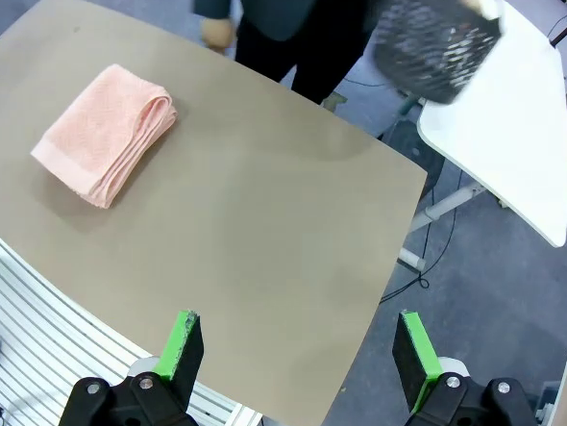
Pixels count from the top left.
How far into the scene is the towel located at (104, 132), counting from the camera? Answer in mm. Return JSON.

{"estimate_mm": 567}

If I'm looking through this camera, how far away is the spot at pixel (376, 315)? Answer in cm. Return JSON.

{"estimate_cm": 147.8}

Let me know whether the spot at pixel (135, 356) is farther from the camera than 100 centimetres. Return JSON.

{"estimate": false}

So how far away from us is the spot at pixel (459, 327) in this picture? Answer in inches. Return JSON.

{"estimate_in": 59.9}

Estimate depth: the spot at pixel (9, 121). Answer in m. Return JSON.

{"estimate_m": 0.596}

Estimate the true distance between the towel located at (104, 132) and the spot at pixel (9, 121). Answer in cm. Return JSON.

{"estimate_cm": 30.5}

